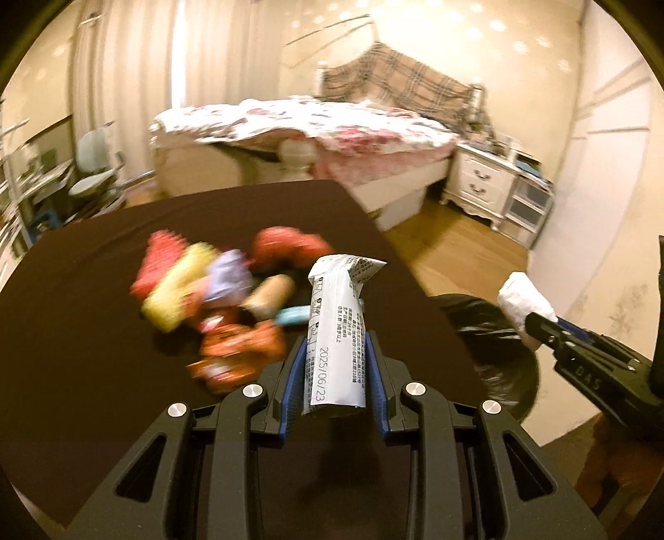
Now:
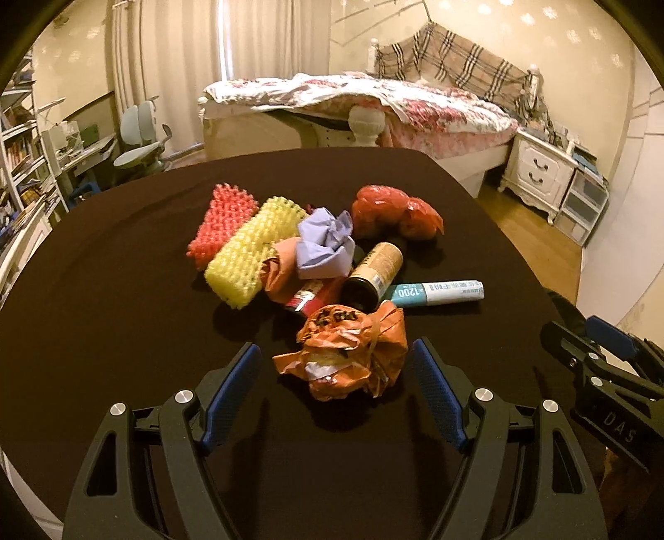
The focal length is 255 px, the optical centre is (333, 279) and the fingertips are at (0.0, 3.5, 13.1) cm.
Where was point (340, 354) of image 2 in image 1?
[223, 359]
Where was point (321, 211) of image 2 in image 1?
[224, 255]
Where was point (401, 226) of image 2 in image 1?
[294, 260]
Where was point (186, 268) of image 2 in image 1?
[131, 302]
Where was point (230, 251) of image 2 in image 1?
[161, 289]
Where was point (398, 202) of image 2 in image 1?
[287, 241]
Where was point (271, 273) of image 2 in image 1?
[187, 305]
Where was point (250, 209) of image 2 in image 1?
[183, 251]
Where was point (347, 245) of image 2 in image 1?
[244, 280]
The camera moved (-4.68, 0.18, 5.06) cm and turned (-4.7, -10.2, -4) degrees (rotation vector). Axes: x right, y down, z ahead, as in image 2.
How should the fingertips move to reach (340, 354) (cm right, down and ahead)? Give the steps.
Match in image 1: (223, 359)
Lens distortion: too large to triangulate
Depth by eye ≈ 10.6 cm
Right of the camera = (x - centre x) * depth / focal length = (340 - 333) * 10.6 / 255 = 0.3 cm
Down from the camera = (y - centre y) * depth / focal length = (354 - 279) * 10.6 / 255 = 3.1 cm
Offset = (right, down, depth) - fingertips = (0.3, 3.1, 10.6) - (0.0, 3.5, 13.1) = (0.3, -0.4, -2.5) cm
Between the fingers? yes
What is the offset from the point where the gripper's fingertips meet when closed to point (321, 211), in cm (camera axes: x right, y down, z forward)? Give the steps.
Match in image 1: (224, 255)
Lens distortion: too large to triangulate
Depth by eye ≈ 17.2 cm
Right of the camera = (x - centre x) * depth / focal length = (321 - 333) * 17.2 / 255 = -0.8 cm
Down from the camera = (y - centre y) * depth / focal length = (211 - 279) * 17.2 / 255 = -4.6 cm
Offset = (right, down, depth) - fingertips = (-0.8, -4.6, 17.2) - (0.0, 3.5, 13.1) = (-0.8, -8.1, 4.1) cm
Between the fingers? no
